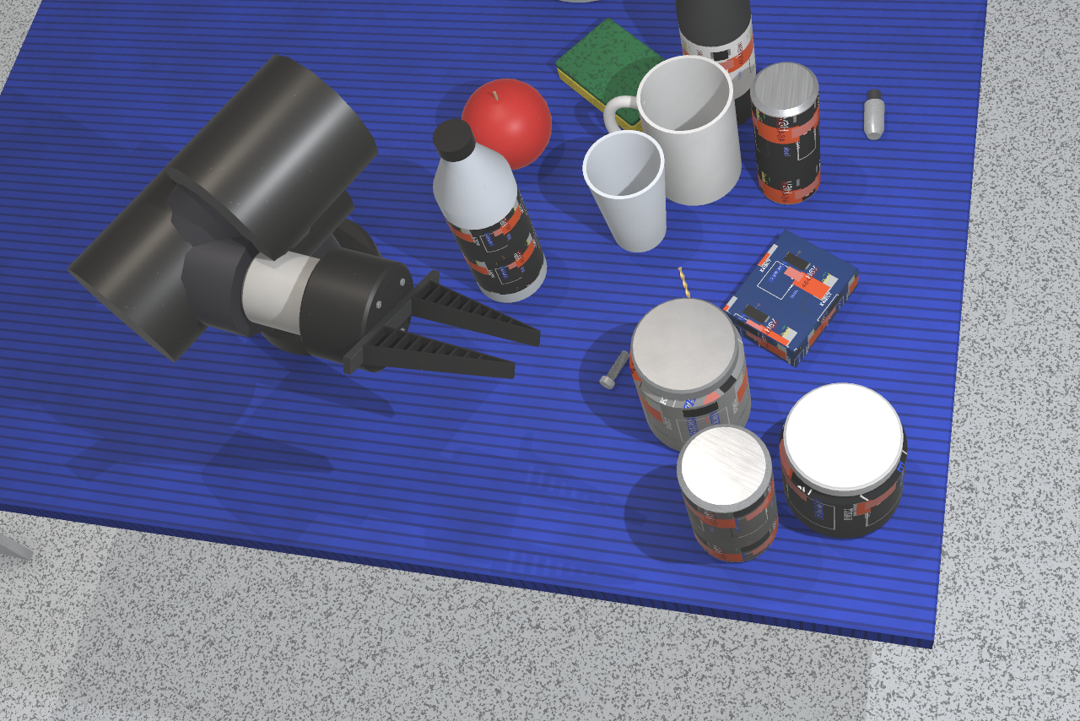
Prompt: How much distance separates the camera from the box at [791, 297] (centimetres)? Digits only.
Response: 106.9

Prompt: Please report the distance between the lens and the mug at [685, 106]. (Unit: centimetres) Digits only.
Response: 115.6

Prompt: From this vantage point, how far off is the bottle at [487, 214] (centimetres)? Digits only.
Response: 103.1

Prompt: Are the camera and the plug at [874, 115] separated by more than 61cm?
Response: Yep

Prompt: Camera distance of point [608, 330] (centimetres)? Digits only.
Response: 112.3

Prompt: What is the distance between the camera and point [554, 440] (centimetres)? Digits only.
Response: 108.8

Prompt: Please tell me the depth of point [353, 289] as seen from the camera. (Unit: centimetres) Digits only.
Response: 85.7

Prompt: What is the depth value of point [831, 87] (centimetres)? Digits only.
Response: 118.5

